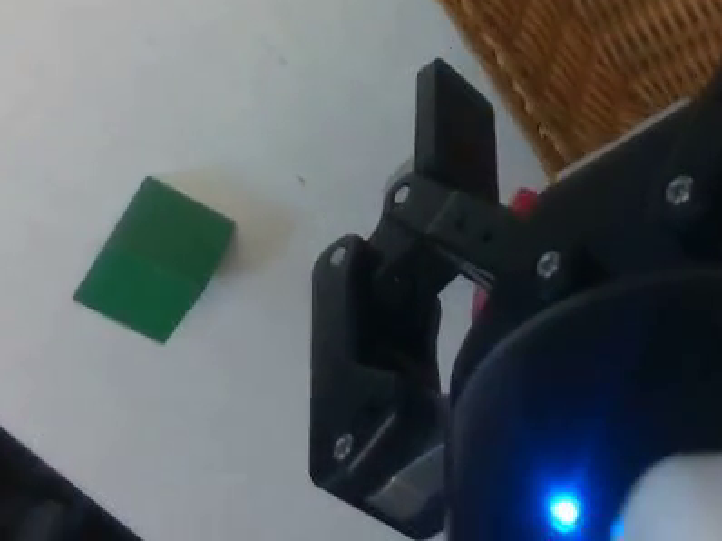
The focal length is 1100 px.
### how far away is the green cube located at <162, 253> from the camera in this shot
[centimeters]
Depth: 52.3 cm.

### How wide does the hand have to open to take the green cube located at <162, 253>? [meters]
Somewhere near 0.049 m.

